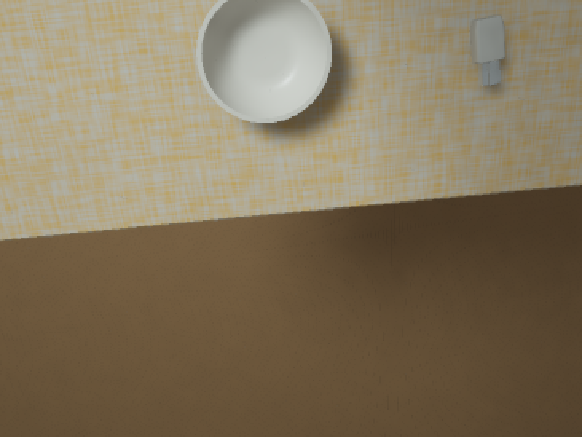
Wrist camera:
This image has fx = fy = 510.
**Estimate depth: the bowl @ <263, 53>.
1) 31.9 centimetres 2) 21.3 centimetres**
1

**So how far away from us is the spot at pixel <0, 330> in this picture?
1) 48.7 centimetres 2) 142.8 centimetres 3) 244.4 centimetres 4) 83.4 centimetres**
2

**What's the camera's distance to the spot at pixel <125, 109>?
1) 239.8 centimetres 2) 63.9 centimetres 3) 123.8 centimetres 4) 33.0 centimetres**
4

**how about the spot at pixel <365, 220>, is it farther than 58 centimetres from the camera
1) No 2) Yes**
2

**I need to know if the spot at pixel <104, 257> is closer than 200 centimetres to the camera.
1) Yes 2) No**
1

